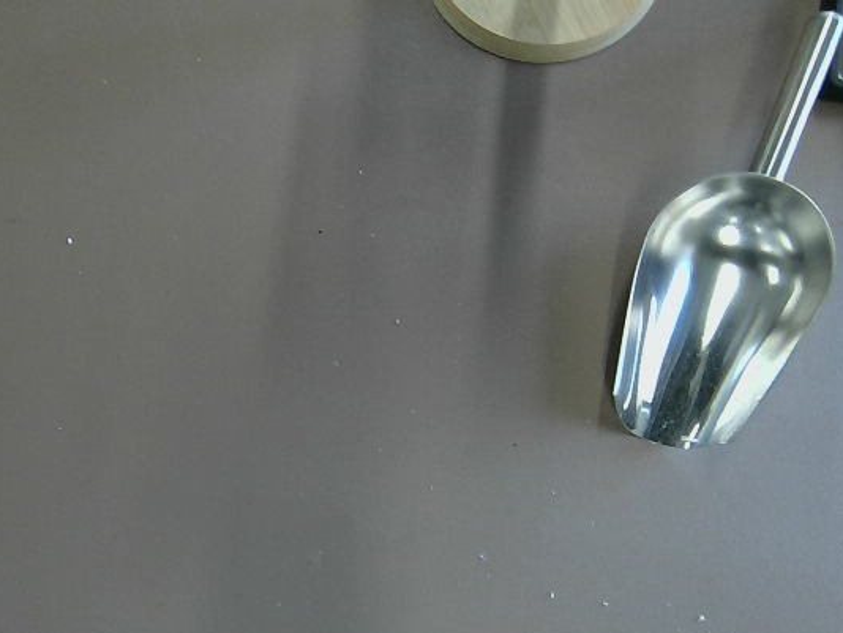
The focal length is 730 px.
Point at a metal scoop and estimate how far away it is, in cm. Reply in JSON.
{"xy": [736, 259], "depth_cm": 39.7}
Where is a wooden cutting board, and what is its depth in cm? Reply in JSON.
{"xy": [521, 30], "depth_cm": 43.3}
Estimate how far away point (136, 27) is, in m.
0.452
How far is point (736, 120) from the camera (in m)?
0.431
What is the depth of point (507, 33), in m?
0.433
